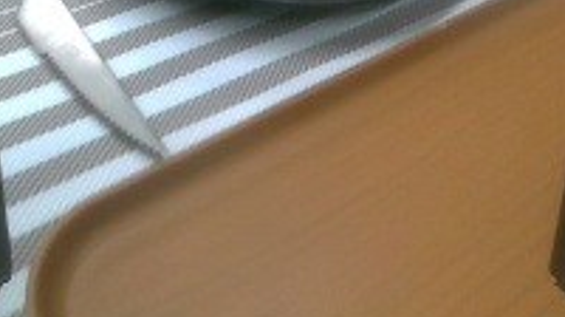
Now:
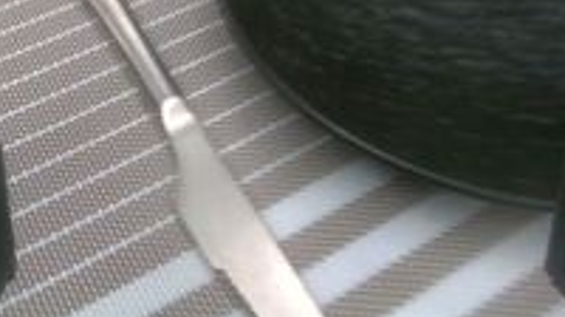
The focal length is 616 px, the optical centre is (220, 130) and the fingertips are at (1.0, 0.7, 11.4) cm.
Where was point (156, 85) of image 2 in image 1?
out of view
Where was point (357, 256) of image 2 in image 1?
[152, 50]
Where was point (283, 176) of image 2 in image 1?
[104, 8]
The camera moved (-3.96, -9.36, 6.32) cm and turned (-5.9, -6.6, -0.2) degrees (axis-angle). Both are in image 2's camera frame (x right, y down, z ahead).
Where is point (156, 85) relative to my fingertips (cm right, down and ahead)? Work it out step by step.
In image 1: out of view, so can't triangulate
Depth: about 21.3 cm
Right of the camera = (x - centre x) * depth / focal length = (156 - 220) * 21.3 / 616 = -2.2 cm
Down from the camera = (y - centre y) * depth / focal length = (85 - 130) * 21.3 / 616 = -1.6 cm
From the fingertips = (right, down, depth) - fingertips = (-2.2, -1.6, 21.3) - (1.0, 0.7, 11.4) = (-3.2, -2.3, 9.9) cm
Is that point where the fingertips would close? no
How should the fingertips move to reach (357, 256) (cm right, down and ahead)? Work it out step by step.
In image 1: (152, 50)
Lens distortion: small
Corrected for the turn = (152, 50) rotated by (5.9, 6.6, 0.2) degrees = (223, -15)
Shift in y = -15 - 256 = -271 px
Pixels from centre = -15 - 130 = -145 px
Depth = (focal length * move down - pixels from centre * move ahead) / shift = (616 * (-9.36) - (-145) * 6.32) / (-271) = (-5765.76 - (-916.4)) / (-271) = -4849.36 / (-271) = 17.9 cm
Right of the camera = (x - centre x) * depth / focal length = (357 - 220) * 17.9 / 616 = 4.0 cm
Down from the camera = (y - centre y) * depth / focal length = (256 - 130) * 17.9 / 616 = 3.7 cm
From the fingertips = (right, down, depth) - fingertips = (4.0, 3.7, 17.9) - (1.0, 0.7, 11.4) = (3.0, 3.0, 6.5) cm
Is that point where the fingertips would close? no
